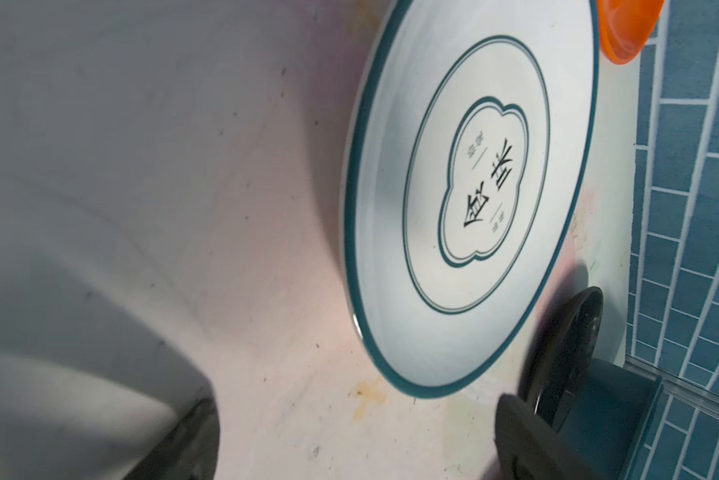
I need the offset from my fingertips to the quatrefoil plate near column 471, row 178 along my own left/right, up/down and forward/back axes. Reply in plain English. To touch the quatrefoil plate near column 471, row 178, the robot must shift its gripper 5.3 centimeters right, 3.4 centimeters up and 7.8 centimeters forward.
